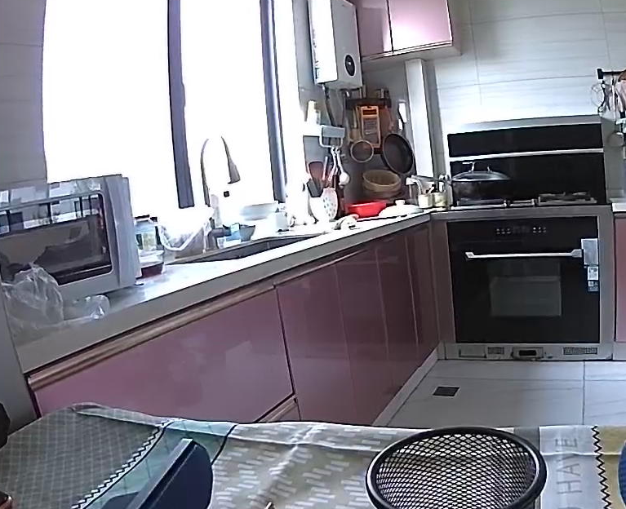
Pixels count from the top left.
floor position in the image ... (524, 393)
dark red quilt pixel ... not in the image
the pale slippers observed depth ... not visible
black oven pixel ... (528, 283)
